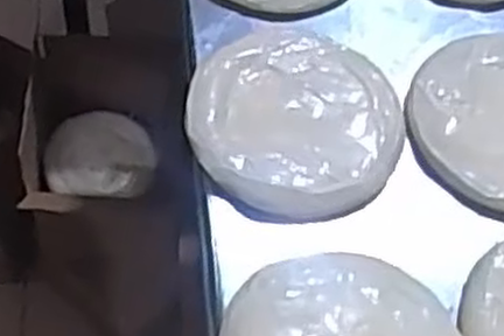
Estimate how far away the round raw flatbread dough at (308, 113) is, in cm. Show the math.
Opposite edges: (185, 125), (405, 126)
True span ≈ 15.3 cm
Apparent span = sqrt((405 - 185)^2 + (126 - 125)^2) = 220 px
Focal length ≈ 890 px
Distance from the camera = focal length * true span / apparent span = 890 * 15.3 / 220 = 61.9 cm
